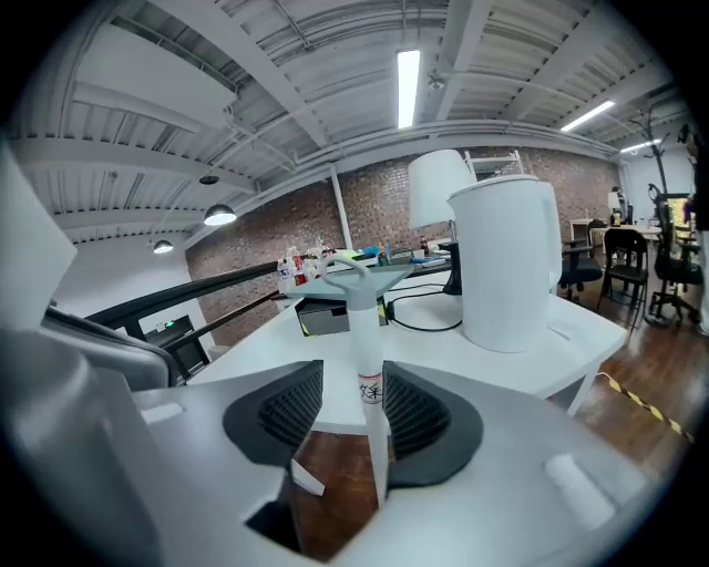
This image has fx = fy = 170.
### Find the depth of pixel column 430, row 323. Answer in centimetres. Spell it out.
thirty centimetres

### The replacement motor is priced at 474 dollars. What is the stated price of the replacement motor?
The replacement motor is priced at 474 dollars.

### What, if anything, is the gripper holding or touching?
The gripper is holding a slender white object with a loop at its top and dark characters on its side.

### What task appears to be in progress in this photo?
Handling a slender white object

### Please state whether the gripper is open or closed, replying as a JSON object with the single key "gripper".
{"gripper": "closed"}

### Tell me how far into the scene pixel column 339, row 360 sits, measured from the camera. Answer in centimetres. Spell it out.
twenty-seven centimetres

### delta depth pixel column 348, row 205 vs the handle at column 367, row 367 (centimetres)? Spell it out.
two hundred eighty-two centimetres

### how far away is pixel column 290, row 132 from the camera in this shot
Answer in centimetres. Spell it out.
two hundred two centimetres

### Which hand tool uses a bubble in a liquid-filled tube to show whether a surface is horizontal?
A spirit level

